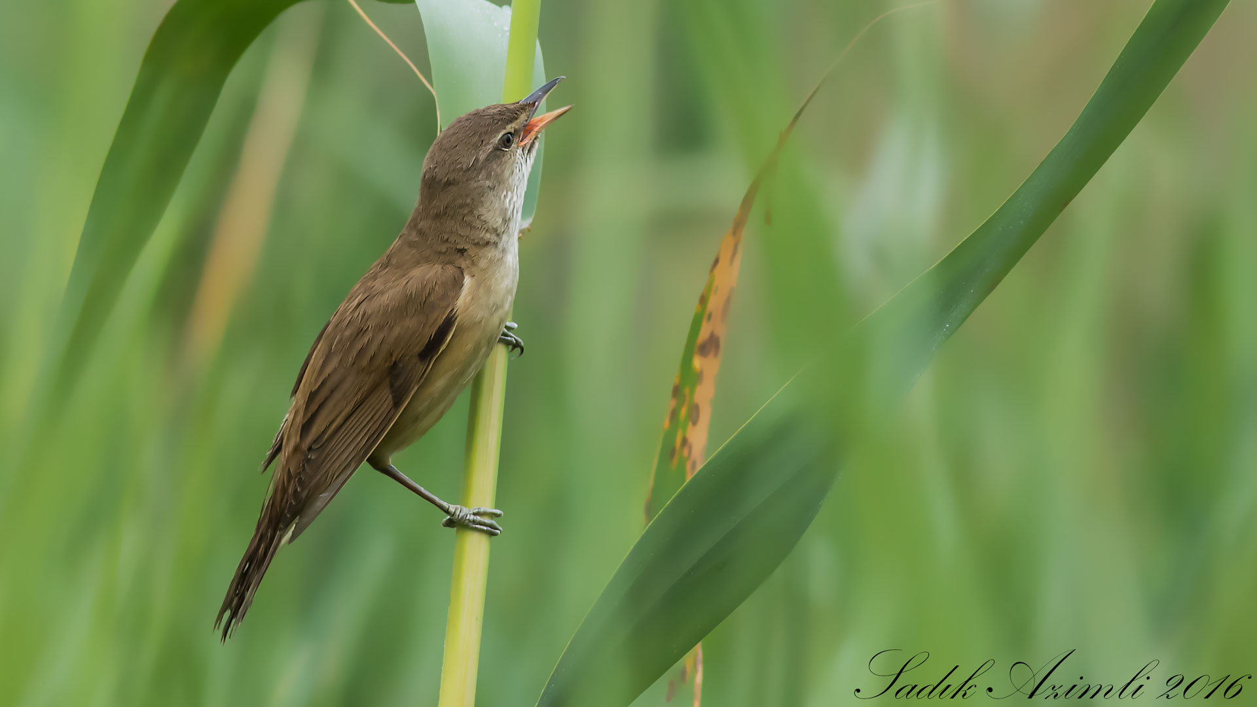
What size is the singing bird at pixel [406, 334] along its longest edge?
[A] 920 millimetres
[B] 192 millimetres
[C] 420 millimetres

[B]

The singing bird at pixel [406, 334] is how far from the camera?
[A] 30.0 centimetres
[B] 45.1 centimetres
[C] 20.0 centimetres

[A]

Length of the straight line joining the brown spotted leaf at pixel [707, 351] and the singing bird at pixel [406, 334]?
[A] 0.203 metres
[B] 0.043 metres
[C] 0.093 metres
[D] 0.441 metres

[C]

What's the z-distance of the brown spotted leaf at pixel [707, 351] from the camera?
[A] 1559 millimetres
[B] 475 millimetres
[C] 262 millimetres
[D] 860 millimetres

[C]

